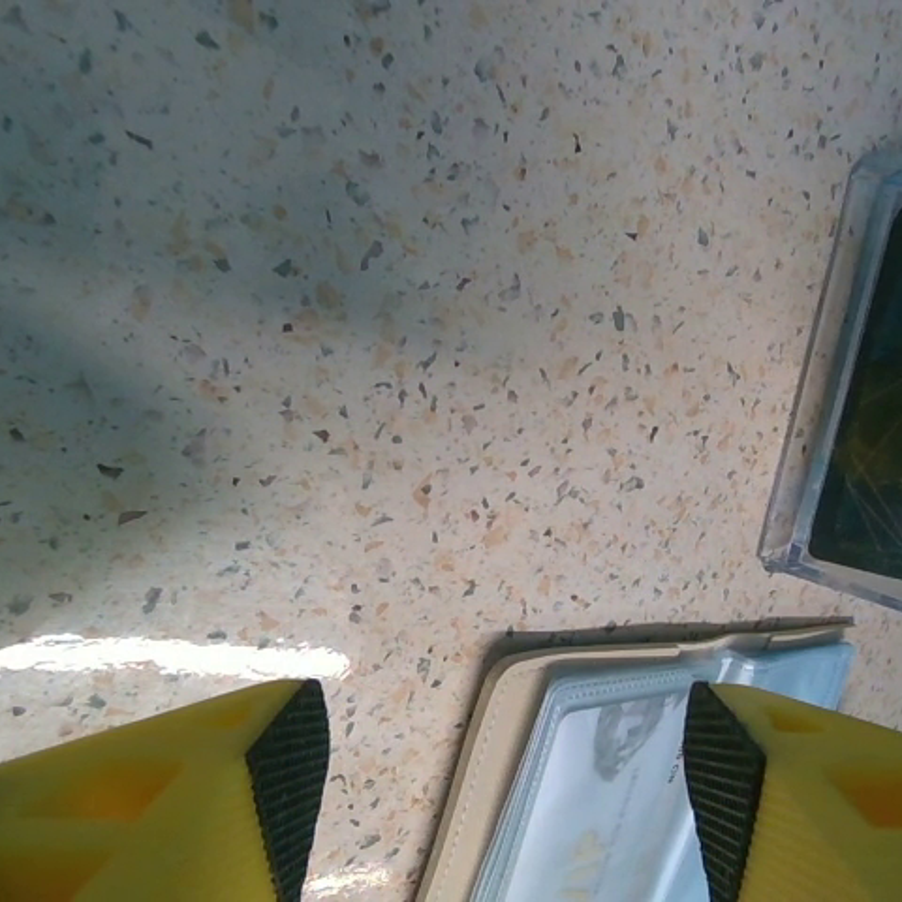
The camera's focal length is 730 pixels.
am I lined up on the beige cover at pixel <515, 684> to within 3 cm no
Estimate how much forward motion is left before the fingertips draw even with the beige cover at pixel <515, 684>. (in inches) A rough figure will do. around 2 in
